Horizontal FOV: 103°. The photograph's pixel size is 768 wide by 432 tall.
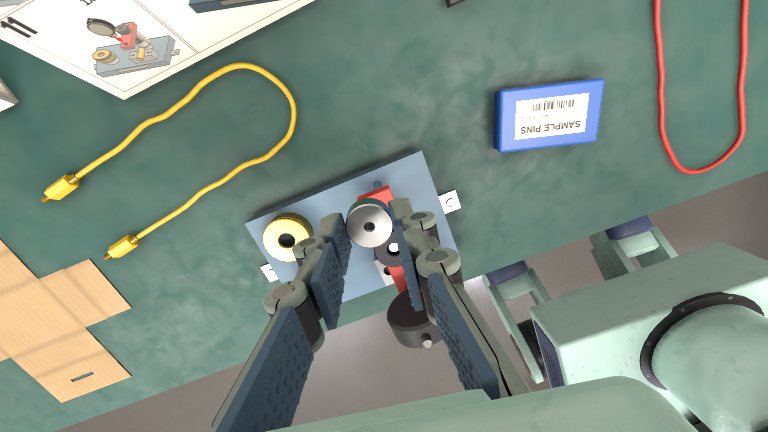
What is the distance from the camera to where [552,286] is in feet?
4.466

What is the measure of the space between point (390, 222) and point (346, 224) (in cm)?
2.6

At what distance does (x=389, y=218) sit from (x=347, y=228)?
0.085 feet

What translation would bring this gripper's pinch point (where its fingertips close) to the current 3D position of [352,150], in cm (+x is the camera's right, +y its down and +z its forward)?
(-2.5, -8.2, 15.5)

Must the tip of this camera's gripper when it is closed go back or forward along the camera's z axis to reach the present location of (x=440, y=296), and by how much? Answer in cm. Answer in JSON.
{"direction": "back", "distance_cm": 7.8}

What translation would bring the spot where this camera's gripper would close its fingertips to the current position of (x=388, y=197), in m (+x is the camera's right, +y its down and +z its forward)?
(0.012, -0.027, 0.077)

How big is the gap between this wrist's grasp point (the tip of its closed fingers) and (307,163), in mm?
187

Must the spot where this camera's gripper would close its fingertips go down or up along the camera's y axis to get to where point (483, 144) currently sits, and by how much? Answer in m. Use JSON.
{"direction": "up", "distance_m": 0.089}

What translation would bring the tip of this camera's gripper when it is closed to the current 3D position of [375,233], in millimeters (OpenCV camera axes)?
(3, -2, 17)

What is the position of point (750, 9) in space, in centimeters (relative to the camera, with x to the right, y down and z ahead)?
(35.0, -19.7, 29.5)

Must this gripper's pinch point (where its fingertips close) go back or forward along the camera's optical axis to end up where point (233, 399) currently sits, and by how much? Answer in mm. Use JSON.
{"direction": "back", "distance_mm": 95}

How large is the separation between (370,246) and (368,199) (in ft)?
0.095

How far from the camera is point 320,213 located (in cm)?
32.5

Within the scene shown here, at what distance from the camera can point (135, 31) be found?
0.784 ft

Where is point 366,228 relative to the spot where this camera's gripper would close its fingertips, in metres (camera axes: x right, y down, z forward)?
(-0.003, -0.005, 0.018)

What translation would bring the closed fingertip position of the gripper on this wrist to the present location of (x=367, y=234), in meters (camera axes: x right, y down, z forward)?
(-0.002, -0.002, 0.017)

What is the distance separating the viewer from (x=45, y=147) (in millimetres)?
310

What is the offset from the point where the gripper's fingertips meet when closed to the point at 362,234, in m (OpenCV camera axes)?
(-0.005, -0.002, 0.017)

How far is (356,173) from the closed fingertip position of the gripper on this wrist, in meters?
0.173

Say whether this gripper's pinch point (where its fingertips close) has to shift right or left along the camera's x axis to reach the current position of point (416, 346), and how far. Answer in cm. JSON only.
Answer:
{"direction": "right", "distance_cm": 3.2}
